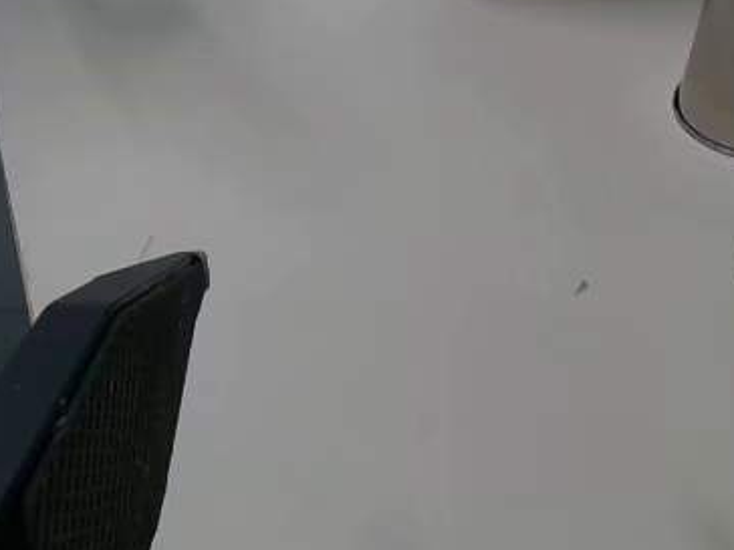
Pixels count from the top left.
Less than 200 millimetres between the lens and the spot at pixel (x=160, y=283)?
yes
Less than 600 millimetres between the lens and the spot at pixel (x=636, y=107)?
yes
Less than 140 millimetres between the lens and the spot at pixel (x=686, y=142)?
no
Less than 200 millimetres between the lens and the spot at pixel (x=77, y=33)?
no
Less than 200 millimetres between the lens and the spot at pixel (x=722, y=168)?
no
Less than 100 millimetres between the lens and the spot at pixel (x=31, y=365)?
yes
